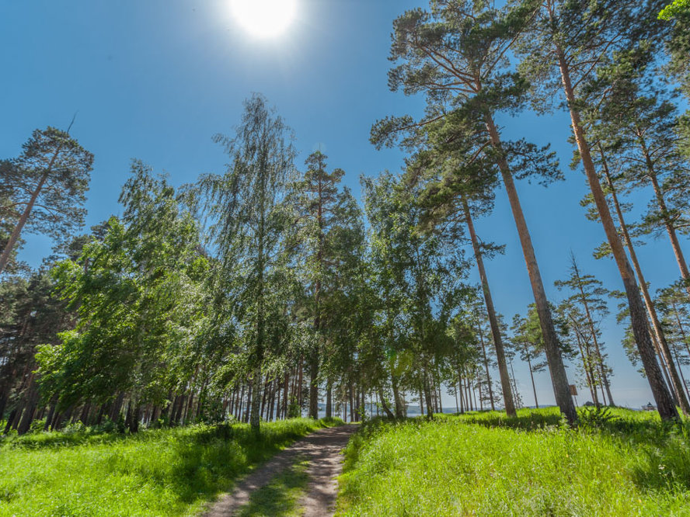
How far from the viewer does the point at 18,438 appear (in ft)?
52.2

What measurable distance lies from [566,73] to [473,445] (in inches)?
584

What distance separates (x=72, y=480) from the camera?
629cm

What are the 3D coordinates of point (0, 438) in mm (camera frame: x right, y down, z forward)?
(-21570, 11333, 19740)

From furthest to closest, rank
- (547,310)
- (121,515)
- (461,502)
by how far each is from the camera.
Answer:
(547,310)
(121,515)
(461,502)

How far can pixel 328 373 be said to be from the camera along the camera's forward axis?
15352 mm

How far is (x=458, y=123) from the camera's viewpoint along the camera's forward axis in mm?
12103

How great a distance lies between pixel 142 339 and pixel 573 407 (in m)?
17.4

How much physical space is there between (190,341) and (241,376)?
2.66m

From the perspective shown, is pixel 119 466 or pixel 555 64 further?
pixel 555 64

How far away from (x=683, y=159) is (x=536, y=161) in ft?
31.8

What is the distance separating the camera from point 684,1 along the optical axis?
6.00 metres

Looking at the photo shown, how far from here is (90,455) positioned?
7.84 meters

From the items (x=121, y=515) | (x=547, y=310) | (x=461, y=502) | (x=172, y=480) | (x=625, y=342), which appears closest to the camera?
(x=461, y=502)

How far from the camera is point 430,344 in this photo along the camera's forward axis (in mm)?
14214

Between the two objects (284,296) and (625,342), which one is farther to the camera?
(625,342)

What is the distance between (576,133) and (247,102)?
51.5 ft

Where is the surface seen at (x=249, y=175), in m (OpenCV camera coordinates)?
(-4.76, -4.18, 15.00)

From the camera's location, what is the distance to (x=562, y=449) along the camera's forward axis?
16.3ft

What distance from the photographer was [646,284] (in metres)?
15.7

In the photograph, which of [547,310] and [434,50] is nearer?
[547,310]

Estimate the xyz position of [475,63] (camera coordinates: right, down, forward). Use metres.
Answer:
(5.82, -8.66, 12.50)

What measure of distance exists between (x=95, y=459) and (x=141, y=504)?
2.72 m
